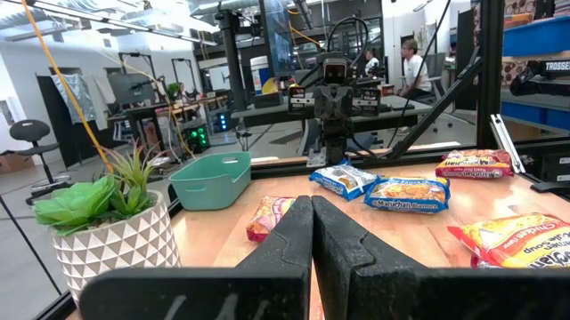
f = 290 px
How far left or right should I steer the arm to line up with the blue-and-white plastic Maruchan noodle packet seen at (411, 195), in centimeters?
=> 19.6 cm to the right
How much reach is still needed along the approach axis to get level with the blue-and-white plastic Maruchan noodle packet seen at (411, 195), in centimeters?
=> 33.8 cm
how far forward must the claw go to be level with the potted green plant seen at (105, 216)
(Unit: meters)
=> 0.191 m
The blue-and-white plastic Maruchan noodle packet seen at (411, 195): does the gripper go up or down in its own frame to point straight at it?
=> down
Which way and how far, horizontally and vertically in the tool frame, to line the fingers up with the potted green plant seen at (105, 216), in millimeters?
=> 220 mm to the left and 115 mm down
